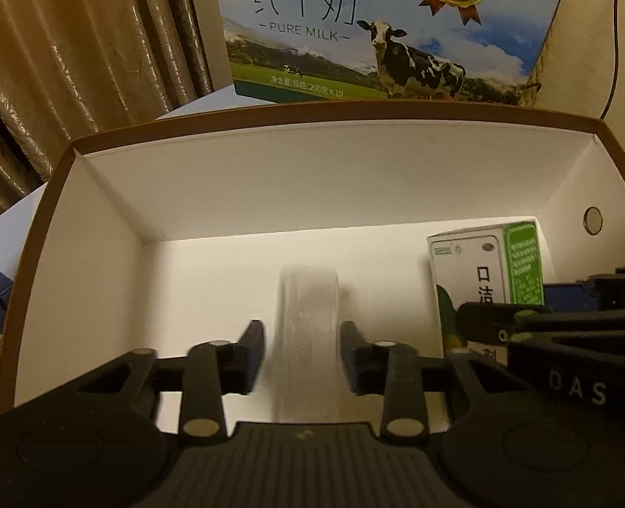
Prompt: Of the two, the point at (x=55, y=58) and the point at (x=177, y=187), which is closest to the camera?
Response: The point at (x=177, y=187).

Prompt: The point at (x=420, y=50) vs the point at (x=405, y=110): is the first one nearer the camera? (Y/N)
Response: N.

Prompt: I need the actual distance from the point at (x=350, y=107) to the point at (x=177, y=187), not the on-screen one.
Response: Approximately 0.116 metres.

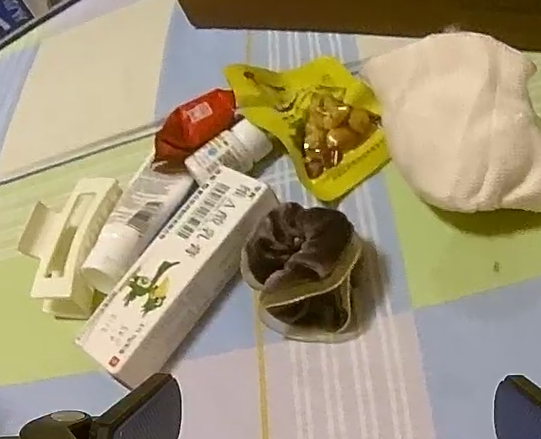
Prompt: Of the two, the point at (x=66, y=54) and the point at (x=357, y=79), which is closest to the camera?
Response: The point at (x=357, y=79).

Prompt: The point at (x=352, y=416) vs the point at (x=118, y=249): is the first one nearer the camera? (Y/N)
Response: Y.

Prompt: I need the actual distance from the point at (x=118, y=249) to the point at (x=66, y=54), not the on-screen one.
Response: Approximately 0.267 metres.

